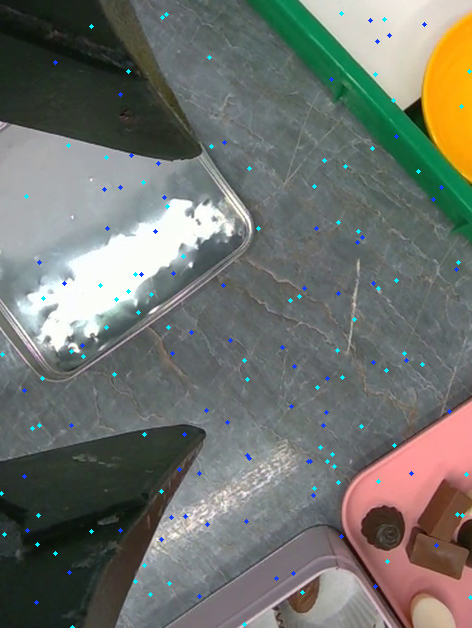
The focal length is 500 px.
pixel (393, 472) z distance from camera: 344 mm
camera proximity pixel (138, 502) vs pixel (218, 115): pixel (138, 502)
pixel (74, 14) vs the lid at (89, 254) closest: pixel (74, 14)
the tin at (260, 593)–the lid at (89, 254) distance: 250 mm
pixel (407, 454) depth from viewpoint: 343 mm
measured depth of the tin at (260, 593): 309 mm
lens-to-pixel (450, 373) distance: 347 mm
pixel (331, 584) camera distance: 340 mm
